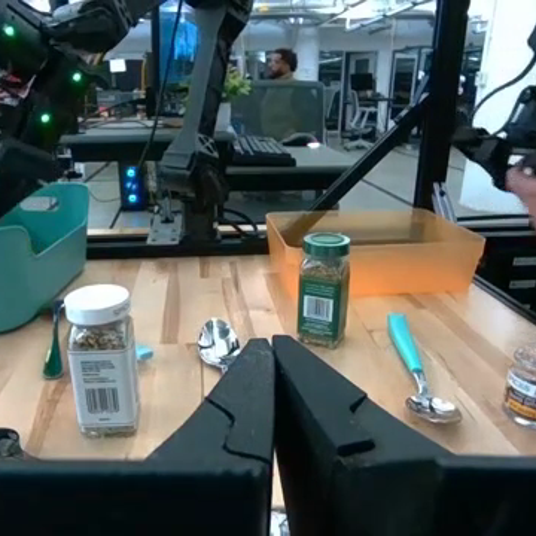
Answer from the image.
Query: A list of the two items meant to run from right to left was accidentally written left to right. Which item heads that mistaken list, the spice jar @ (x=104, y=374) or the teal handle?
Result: The spice jar.
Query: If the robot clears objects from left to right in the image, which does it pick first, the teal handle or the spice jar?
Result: The spice jar.
